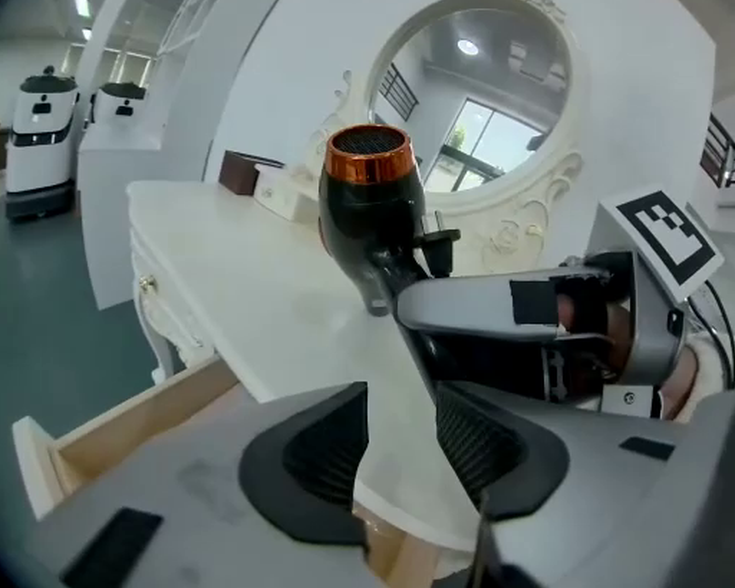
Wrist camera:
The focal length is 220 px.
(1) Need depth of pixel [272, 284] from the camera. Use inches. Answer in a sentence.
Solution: The distance from the camera to pixel [272, 284] is 11.5 in.
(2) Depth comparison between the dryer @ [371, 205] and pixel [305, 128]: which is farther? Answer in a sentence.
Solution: Of the dryer @ [371, 205] and pixel [305, 128], the one sitting further away is pixel [305, 128].
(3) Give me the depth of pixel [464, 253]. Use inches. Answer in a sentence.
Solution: The camera depth at pixel [464, 253] is 16.7 in.
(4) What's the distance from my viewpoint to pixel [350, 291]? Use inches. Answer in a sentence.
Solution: In this image, the depth of pixel [350, 291] is roughly 13.9 in.
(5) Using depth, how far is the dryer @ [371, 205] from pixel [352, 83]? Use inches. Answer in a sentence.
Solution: The segment joining the dryer @ [371, 205] and pixel [352, 83] has a length of 22.2 in.
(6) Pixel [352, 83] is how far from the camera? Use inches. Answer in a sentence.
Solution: The camera is separated from pixel [352, 83] by 16.4 in.
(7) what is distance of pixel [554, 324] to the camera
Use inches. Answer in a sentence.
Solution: From the viewpoint of this photo, pixel [554, 324] is 2.7 in away.
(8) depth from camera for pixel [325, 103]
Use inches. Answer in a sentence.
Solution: Relative to the camera, pixel [325, 103] sits at a depth of 19.8 in.
